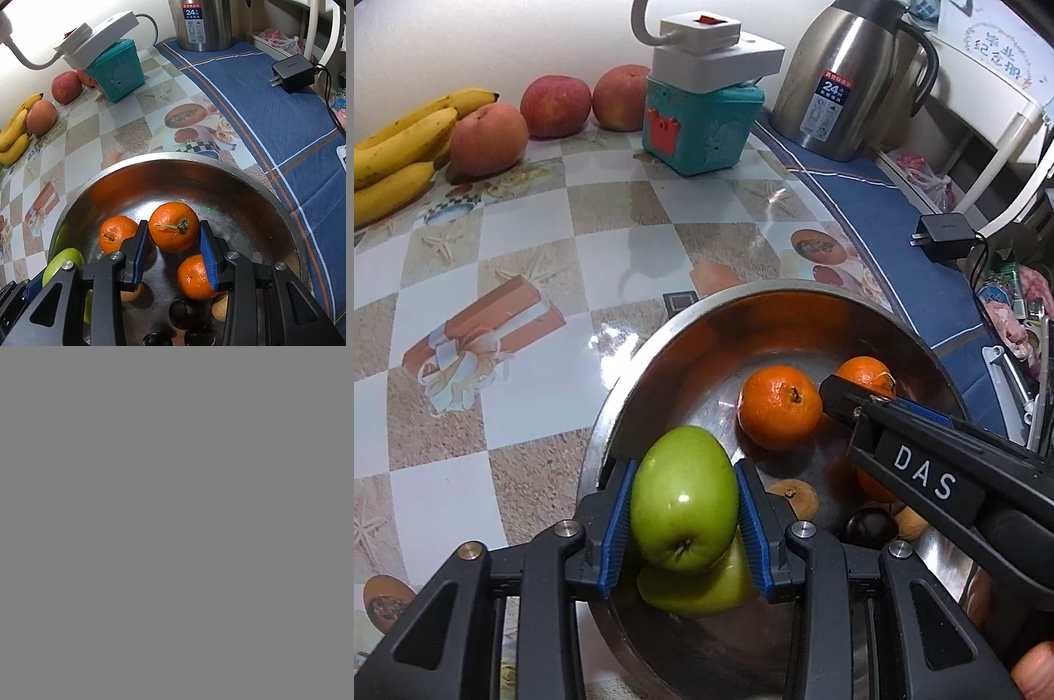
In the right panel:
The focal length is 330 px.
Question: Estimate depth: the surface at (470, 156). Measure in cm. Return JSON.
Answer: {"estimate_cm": 18.6}

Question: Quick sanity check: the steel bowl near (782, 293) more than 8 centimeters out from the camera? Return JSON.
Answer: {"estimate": true}

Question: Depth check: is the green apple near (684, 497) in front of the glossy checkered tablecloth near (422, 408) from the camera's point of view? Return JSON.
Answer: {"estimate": true}

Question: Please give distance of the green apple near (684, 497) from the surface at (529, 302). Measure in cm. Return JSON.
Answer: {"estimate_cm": 14.3}

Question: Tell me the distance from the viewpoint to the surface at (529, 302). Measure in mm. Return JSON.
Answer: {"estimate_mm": 168}

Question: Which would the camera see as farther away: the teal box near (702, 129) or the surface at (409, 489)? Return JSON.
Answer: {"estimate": "teal box near (702, 129)"}

